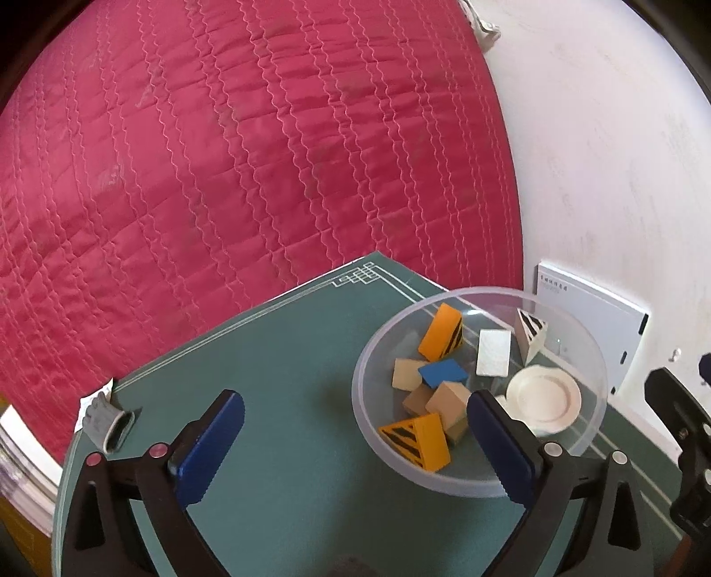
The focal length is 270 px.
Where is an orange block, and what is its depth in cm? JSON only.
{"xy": [443, 337], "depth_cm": 26.3}
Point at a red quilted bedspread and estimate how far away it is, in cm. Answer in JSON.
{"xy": [196, 157], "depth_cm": 34.8}
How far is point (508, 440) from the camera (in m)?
0.07
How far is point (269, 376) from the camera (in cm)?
32.0
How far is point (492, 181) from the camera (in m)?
0.59
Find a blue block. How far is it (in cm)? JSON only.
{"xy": [440, 371], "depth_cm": 23.0}
